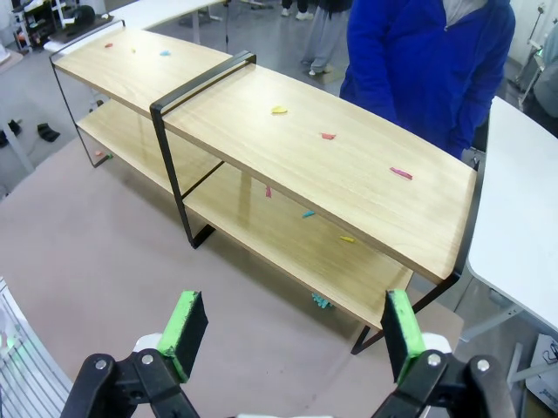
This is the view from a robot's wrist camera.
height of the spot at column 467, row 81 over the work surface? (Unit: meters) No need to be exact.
0.36 metres
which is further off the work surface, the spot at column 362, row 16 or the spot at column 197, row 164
the spot at column 362, row 16
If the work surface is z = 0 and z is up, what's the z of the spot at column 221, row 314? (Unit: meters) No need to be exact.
0.00 metres
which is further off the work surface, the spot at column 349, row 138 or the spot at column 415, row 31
the spot at column 415, row 31
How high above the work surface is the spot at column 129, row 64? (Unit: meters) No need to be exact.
0.34 metres
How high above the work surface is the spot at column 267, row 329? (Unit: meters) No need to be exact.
0.00 metres
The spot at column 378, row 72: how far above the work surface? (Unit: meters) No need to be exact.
0.32 metres
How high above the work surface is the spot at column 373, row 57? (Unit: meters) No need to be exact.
0.34 metres
